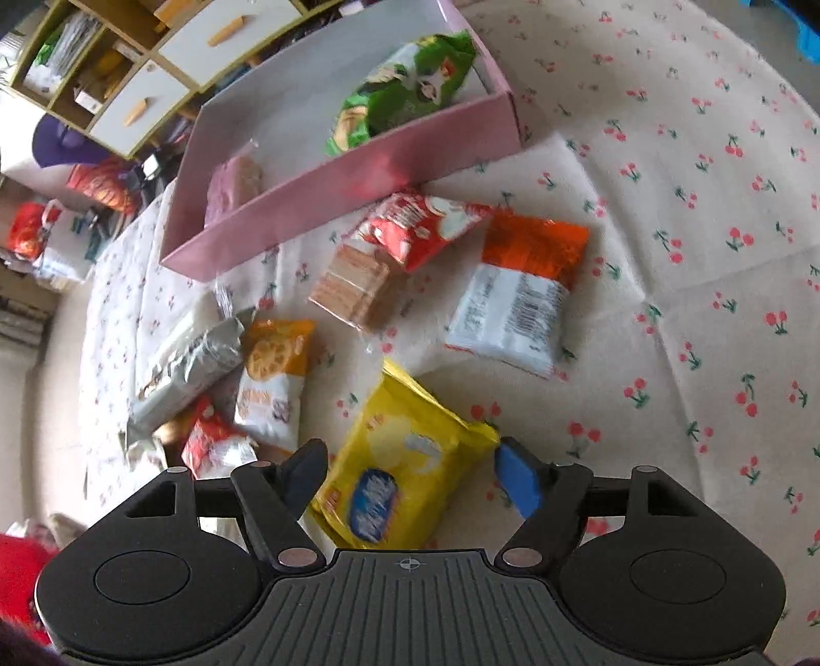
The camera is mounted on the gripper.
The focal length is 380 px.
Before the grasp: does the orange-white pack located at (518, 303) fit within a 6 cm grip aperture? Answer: Yes
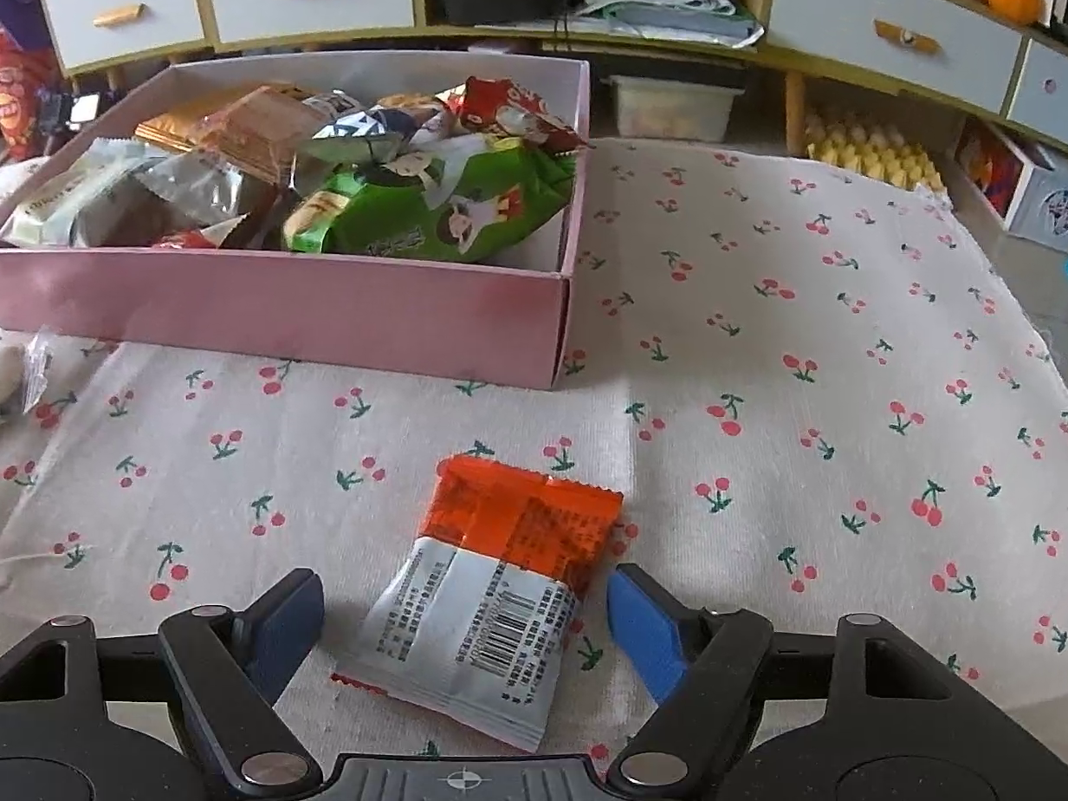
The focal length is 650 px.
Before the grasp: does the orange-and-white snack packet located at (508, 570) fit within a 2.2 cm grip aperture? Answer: No
